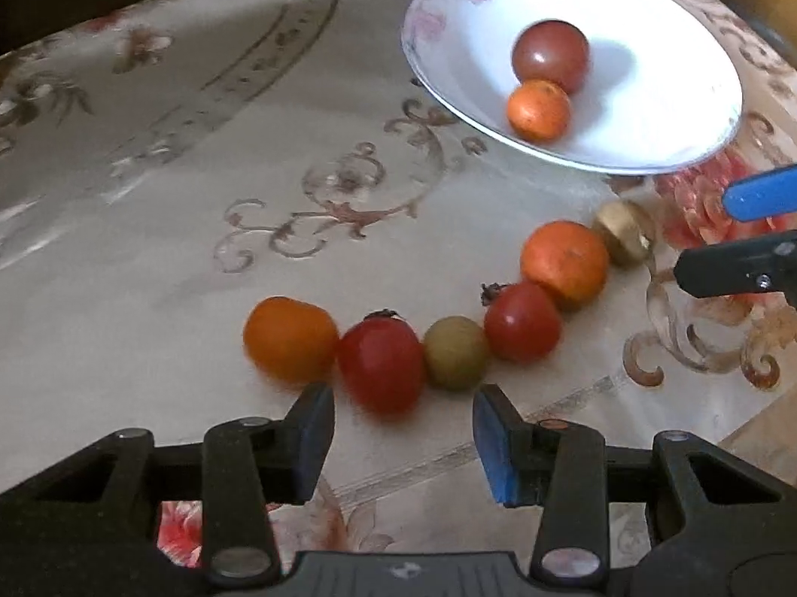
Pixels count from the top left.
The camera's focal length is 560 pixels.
(1) How far off is the greenish fruit at (458, 353) from whoever took this picture in m?
Solution: 0.194
(2) I'm about to grab the greenish fruit at (458, 353). How wide is it in m?
Solution: 0.023
(3) If you measured straight from the brown fruit at (622, 233) to the greenish fruit at (458, 353) with a ruler, what would you get in m?
Solution: 0.089
(4) How much distance lies between the small orange at (539, 110) and the dark red tomato at (551, 56), point to point in m?
Solution: 0.033
